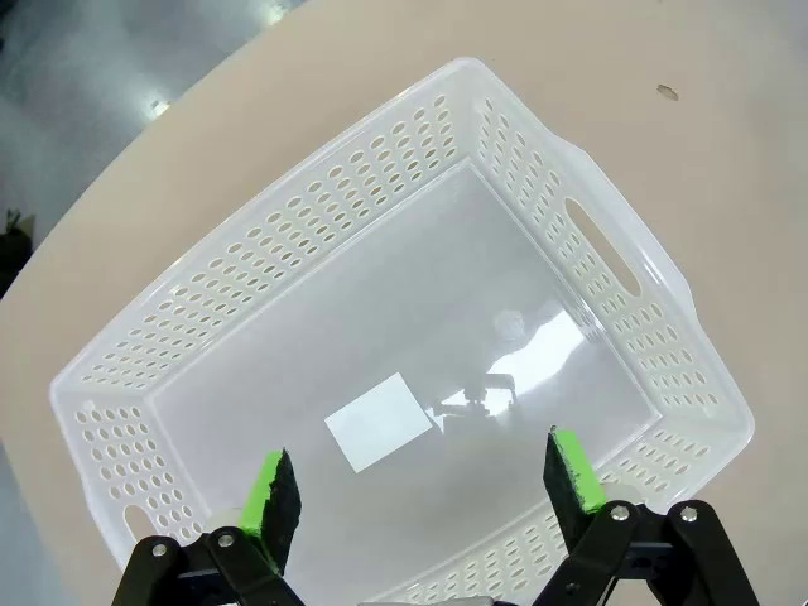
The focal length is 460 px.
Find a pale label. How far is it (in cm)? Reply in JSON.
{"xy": [378, 422], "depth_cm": 24.1}
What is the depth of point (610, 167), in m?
0.242
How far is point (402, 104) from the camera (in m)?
0.184
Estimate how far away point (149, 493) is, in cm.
22.2
